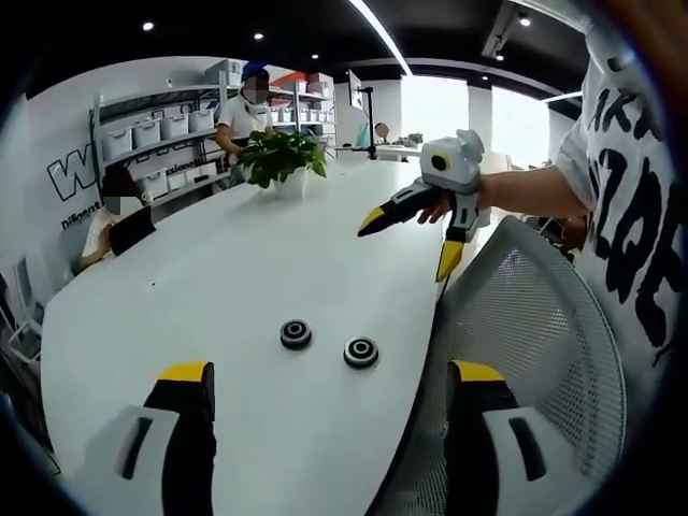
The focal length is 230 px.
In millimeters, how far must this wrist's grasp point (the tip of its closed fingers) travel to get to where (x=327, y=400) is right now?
156

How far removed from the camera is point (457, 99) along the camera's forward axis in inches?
138.86

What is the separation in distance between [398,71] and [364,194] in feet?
16.550

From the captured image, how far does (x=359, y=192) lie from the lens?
910 mm

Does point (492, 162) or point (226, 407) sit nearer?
point (226, 407)

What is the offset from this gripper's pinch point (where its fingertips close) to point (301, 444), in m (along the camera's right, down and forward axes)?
(-0.045, 0.136, 0.067)

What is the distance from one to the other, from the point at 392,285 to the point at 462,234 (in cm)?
17.8

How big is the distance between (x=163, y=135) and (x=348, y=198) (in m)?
2.061

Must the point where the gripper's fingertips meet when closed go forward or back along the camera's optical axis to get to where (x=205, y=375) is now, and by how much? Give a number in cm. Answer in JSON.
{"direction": "back", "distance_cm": 3.4}

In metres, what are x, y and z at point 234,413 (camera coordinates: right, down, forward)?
(-0.127, 0.183, 0.208)

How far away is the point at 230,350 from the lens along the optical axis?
289mm

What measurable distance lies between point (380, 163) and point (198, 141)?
2.347m

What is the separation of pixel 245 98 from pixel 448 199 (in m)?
1.697

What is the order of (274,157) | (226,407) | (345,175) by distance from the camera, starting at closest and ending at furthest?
(226,407)
(274,157)
(345,175)

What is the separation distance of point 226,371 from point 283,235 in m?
0.407

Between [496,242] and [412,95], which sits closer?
[496,242]

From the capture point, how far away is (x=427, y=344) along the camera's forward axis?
0.291 meters

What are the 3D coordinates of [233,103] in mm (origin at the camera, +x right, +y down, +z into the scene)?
(-785, -1164, 1243)

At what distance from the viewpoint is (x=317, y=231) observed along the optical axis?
2.005 feet

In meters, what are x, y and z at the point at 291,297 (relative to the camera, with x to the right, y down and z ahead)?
(-0.085, 0.062, 0.389)

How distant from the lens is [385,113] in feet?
14.289

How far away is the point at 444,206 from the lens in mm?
313

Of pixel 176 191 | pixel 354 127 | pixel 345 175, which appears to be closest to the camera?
pixel 345 175

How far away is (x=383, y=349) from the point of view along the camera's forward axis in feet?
0.953

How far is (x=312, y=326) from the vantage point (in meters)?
0.332

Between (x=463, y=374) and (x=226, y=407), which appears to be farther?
(x=226, y=407)

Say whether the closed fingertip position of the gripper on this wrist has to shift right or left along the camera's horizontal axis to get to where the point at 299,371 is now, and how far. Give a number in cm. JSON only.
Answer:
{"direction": "left", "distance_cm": 5.6}
